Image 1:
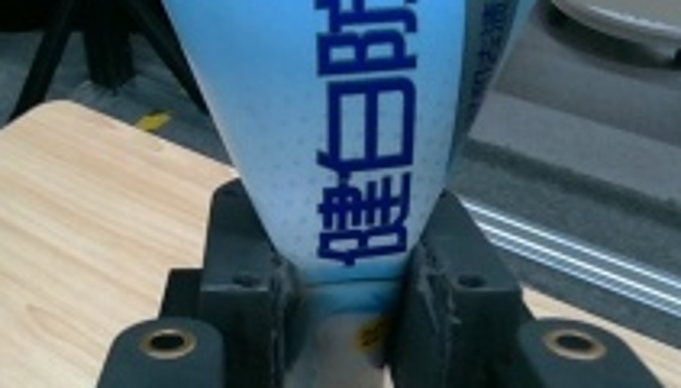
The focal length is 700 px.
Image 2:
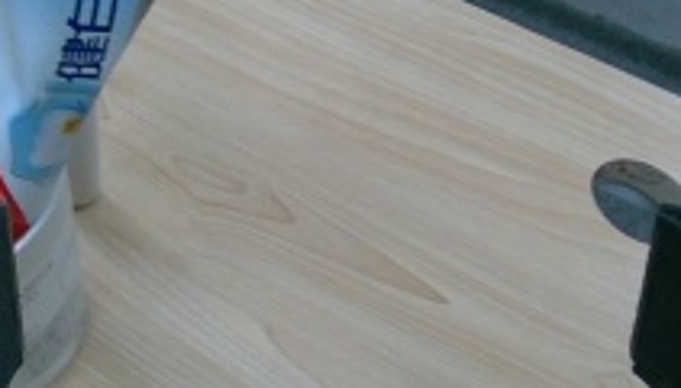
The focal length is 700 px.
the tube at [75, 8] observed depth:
5.2 inches
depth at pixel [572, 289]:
12.2 inches
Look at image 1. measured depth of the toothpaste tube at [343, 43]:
2.8 inches
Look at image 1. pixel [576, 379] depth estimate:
2.7 inches
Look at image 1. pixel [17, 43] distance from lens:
70.7 inches
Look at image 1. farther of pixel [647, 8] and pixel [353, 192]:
pixel [647, 8]
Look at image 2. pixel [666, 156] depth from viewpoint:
14.4 inches
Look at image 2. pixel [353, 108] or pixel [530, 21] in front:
pixel [353, 108]
